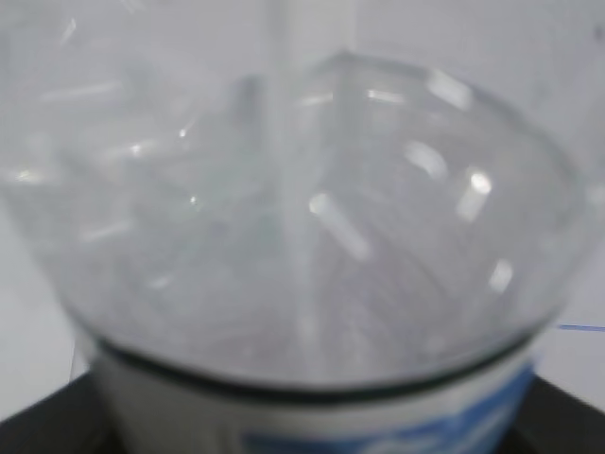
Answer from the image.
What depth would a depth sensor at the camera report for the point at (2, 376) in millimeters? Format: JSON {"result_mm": 402}
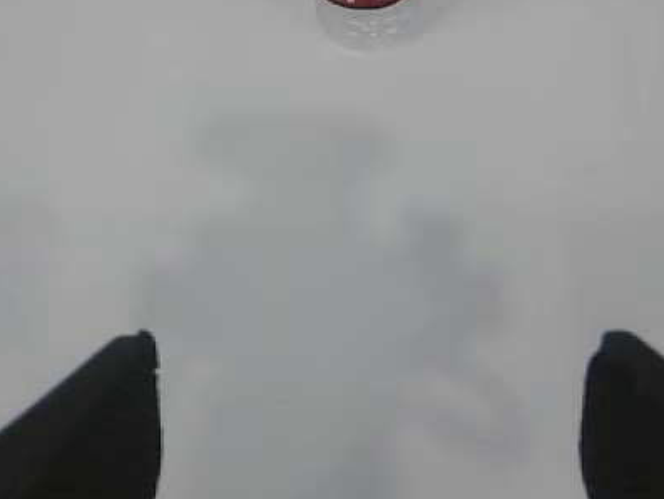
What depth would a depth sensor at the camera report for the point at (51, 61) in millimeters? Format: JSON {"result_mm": 486}
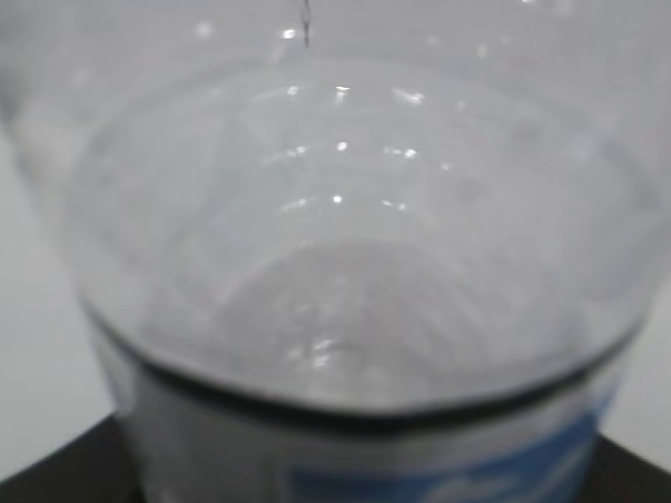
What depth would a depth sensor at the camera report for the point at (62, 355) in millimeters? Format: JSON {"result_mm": 332}
